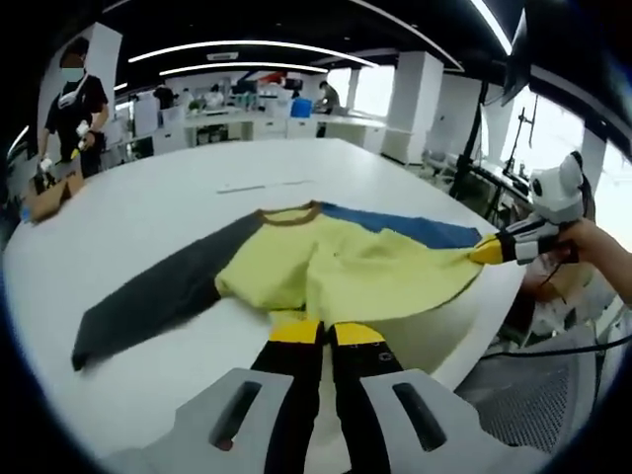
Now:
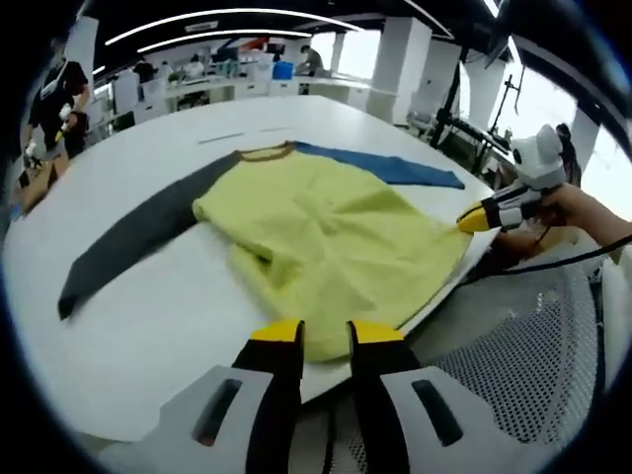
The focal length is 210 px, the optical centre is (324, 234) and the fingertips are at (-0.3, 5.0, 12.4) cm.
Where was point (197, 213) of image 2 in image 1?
[220, 289]
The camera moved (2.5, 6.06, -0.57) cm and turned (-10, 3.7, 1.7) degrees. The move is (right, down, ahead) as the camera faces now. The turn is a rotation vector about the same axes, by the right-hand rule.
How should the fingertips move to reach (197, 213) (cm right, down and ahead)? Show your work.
In image 1: (220, 289)
Lens distortion: too large to triangulate
Estimated depth ≈ 25.0 cm
Right of the camera ≈ -17.5 cm
Down from the camera ≈ -2.8 cm
From the fingertips = (right, down, depth) - fingertips = (-17.5, -2.8, 25.0) - (-0.3, 5.0, 12.4) = (-17.2, -7.8, 12.6) cm
Would the fingertips close on that exact spot? no
